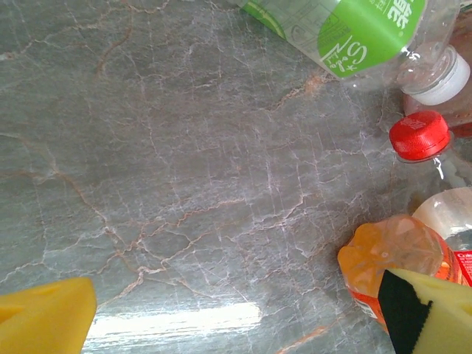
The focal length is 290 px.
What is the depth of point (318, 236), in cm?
19.4
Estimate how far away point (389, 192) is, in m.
0.216
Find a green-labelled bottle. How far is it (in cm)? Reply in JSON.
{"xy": [346, 29], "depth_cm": 13.6}
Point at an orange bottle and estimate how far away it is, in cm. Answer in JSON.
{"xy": [394, 258], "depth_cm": 16.4}
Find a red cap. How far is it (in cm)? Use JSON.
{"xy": [419, 135], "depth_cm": 16.6}
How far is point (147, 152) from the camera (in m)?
0.150
